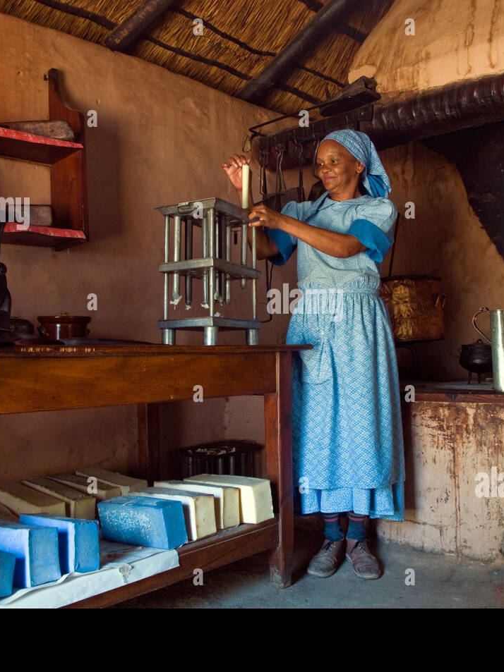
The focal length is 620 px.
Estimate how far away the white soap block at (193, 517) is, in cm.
236.5
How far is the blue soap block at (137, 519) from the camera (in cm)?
224.0
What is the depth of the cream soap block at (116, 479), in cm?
284.2
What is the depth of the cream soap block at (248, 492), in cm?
257.4
